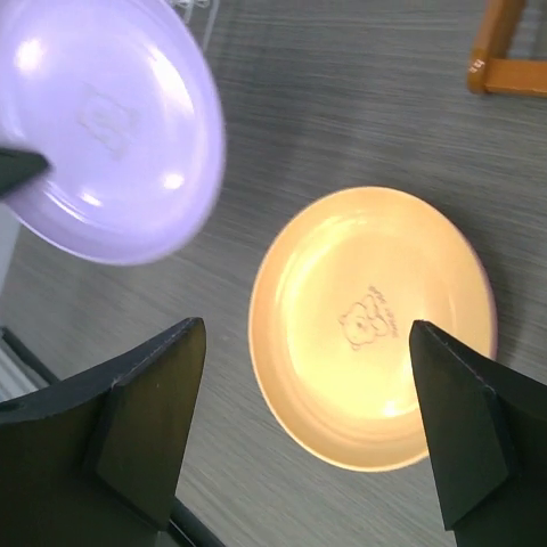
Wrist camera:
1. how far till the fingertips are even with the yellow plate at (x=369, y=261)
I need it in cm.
14.3
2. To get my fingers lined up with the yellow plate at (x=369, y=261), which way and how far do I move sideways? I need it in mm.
44 right
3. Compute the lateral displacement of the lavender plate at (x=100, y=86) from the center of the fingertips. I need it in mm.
142 left
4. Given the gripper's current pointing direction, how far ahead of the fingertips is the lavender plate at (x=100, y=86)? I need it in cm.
20.5
